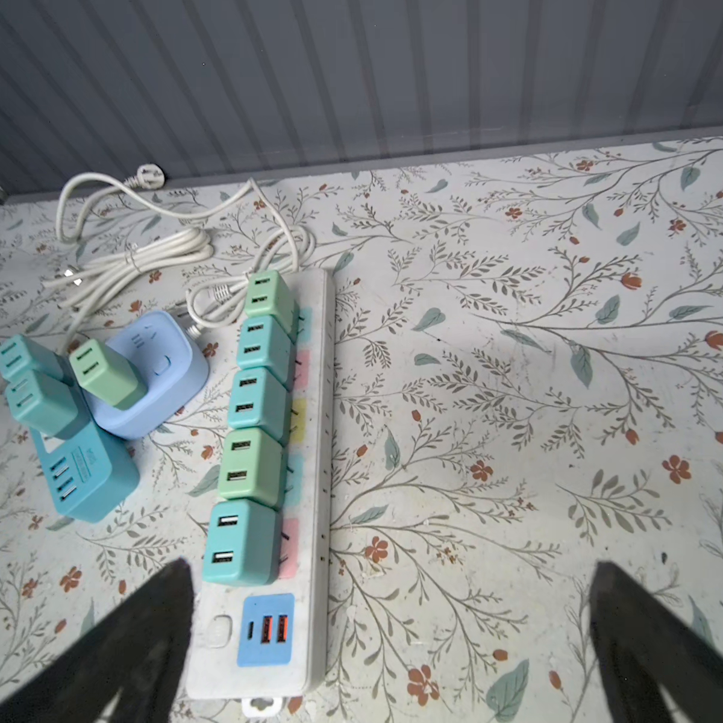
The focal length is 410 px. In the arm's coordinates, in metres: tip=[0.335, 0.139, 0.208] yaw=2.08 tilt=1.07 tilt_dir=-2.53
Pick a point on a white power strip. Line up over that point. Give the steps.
White power strip: at (218, 679)
Where the gripper would land: (446, 619)
Error right in the image ≈ -0.136 m
Error up in the image ≈ -0.027 m
Image right, in the arm's axes = (cos(yaw), sin(yaw)) = (cos(2.08), sin(2.08)) = (-0.487, 0.873)
Image up, in the arm's axes = (-sin(yaw), cos(yaw)) = (-0.873, -0.487)
Move = error right * image right + error up * image up = -0.136 * (-0.487, 0.873) + (-0.027) * (-0.873, -0.487) = (0.090, -0.106) m
New position = tip + move = (0.335, 0.139) + (0.090, -0.106) = (0.425, 0.033) m
Length of the move = sqrt(0.090^2 + (-0.106)^2) = 0.139 m
Already lined up (within 0.02 m)? 0.139 >= 0.02, so no
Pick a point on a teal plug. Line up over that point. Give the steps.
Teal plug: at (46, 408)
Where the gripper would land: (446, 619)
Error right in the image ≈ -0.296 m
Error up in the image ≈ 0.136 m
Image right, in the arm's axes = (cos(yaw), sin(yaw)) = (cos(2.08), sin(2.08)) = (-0.487, 0.873)
Image up, in the arm's axes = (-sin(yaw), cos(yaw)) = (-0.873, -0.487)
Move = error right * image right + error up * image up = -0.296 * (-0.487, 0.873) + 0.136 * (-0.873, -0.487) = (0.025, -0.325) m
New position = tip + move = (0.335, 0.139) + (0.025, -0.325) = (0.360, -0.186) m
Length of the move = sqrt(0.025^2 + (-0.325)^2) = 0.326 m
Already lined up (within 0.02 m)? 0.326 >= 0.02, so no
